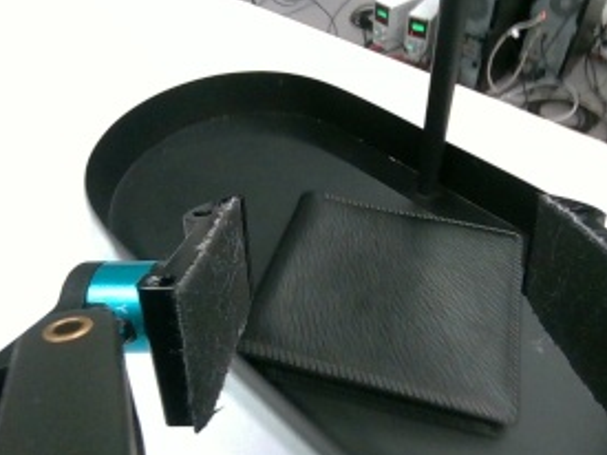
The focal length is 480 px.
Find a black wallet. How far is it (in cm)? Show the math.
Position in the image: (396, 301)
Edge pixels: (272, 264), (517, 331)
Apparent size = √((517 − 272)² + (331 − 264)²) = 254 px
True size ≈ 10.9 cm
Depth = focal length × true size ÷ apparent size = 480 × 10.9 ÷ 254 = 20.6 cm
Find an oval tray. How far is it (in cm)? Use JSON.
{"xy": [157, 157], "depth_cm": 28.3}
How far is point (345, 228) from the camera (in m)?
0.23
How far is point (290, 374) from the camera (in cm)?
18.6
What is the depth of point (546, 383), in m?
0.20
